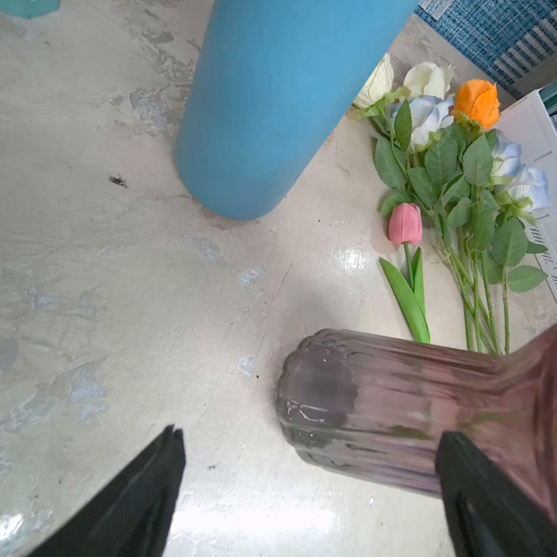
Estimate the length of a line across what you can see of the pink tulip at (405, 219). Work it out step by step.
Actual size ≈ 4.0 cm
Edge pixels: (405, 203), (405, 242)
Size in pixels = 242 - 203 = 39 px
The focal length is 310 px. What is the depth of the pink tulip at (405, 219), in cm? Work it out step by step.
Distance from the camera = focal length * actual size / size in pixels = 310 * 4.0 / 39 = 31.8 cm
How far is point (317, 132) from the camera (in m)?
0.18
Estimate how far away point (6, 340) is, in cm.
18.9
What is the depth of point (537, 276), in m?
0.41
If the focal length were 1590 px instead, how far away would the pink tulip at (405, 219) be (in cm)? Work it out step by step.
Distance from the camera = focal length * actual size / size in pixels = 1590 * 4.0 / 39 = 163.1 cm
